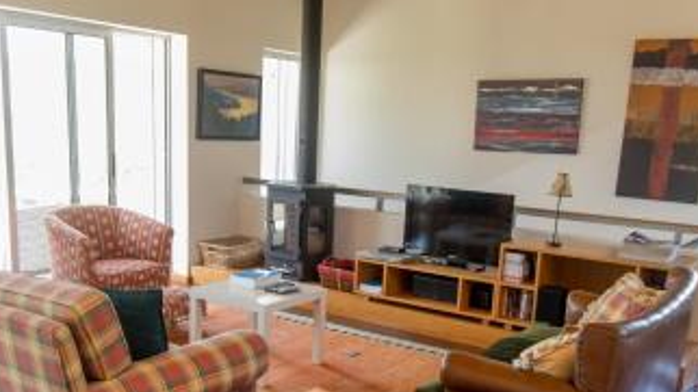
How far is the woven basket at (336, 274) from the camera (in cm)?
606.6
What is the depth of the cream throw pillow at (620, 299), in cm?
311.3
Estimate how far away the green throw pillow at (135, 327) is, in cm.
262.5
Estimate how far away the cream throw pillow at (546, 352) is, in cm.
278.9
